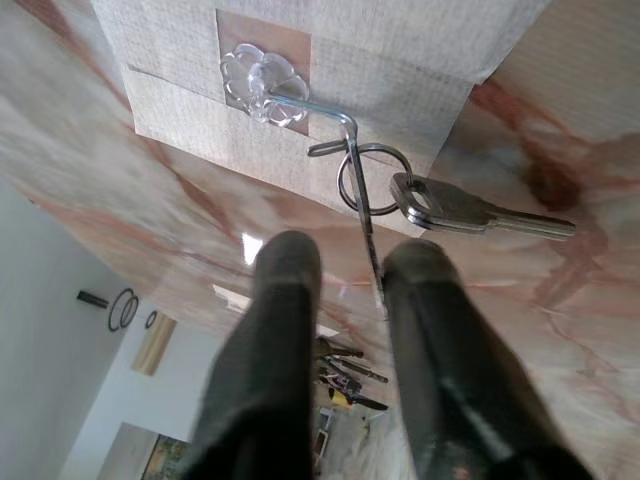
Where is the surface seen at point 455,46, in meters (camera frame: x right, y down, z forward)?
(0.026, -0.039, 0.081)

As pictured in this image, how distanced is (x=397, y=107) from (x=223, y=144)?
0.219 ft

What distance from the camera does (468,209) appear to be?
0.105m

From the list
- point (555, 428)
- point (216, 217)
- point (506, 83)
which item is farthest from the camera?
point (216, 217)

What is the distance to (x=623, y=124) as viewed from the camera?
0.281 ft

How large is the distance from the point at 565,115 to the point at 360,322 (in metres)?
0.230

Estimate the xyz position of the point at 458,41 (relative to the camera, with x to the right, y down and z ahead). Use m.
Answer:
(0.026, -0.039, 0.080)

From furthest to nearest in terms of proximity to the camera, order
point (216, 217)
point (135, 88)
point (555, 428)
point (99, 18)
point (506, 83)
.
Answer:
point (216, 217), point (135, 88), point (99, 18), point (506, 83), point (555, 428)

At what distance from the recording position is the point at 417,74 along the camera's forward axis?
90mm

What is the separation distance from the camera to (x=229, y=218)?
0.669ft

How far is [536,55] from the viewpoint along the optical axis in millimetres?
78

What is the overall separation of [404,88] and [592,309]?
5.04 inches

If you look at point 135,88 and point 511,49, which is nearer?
point 511,49

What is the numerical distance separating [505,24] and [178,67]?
0.086 m

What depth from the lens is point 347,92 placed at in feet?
0.332

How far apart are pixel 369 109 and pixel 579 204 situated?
6.4cm

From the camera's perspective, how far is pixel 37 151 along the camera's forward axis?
0.692ft

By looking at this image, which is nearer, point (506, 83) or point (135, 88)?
point (506, 83)

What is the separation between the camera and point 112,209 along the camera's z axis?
259 mm

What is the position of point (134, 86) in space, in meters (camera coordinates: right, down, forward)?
(-0.061, -0.049, 0.128)

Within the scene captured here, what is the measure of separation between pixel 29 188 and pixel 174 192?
16.4cm

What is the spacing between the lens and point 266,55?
3.95 inches
